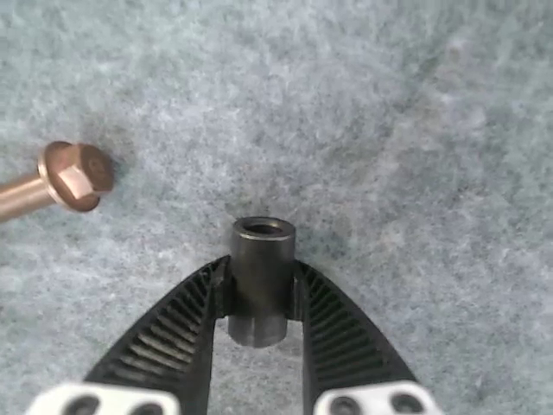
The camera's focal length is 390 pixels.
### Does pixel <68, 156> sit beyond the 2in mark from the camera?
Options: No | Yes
Yes

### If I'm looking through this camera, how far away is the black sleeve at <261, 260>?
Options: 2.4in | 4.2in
4.2in

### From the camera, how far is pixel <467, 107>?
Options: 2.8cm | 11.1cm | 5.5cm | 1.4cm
11.1cm

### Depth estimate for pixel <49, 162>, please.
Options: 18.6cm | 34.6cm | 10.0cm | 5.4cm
10.0cm

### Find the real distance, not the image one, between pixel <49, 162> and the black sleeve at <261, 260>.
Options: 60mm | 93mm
60mm

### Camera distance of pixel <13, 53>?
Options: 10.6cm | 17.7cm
10.6cm

